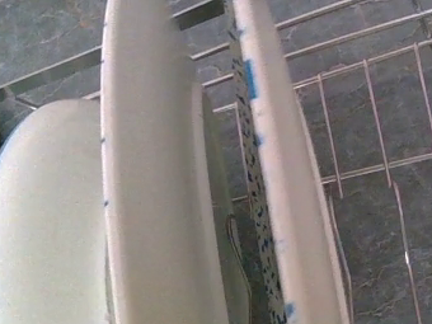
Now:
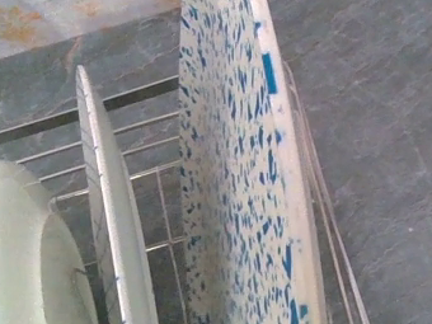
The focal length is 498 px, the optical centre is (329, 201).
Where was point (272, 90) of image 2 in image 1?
moved
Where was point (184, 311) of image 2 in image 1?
hidden
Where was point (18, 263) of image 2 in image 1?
[68, 261]
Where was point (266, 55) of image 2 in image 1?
moved
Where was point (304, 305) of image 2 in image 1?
moved
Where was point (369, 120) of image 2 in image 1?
out of view
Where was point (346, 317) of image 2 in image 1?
out of view
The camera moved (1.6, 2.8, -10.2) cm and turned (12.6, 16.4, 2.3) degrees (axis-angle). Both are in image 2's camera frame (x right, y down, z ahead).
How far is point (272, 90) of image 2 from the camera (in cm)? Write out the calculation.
In image 1: it moved, so can't triangulate
Depth: about 8.0 cm
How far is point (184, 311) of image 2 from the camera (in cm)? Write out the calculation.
In image 1: hidden, so can't triangulate
Depth: about 39.1 cm
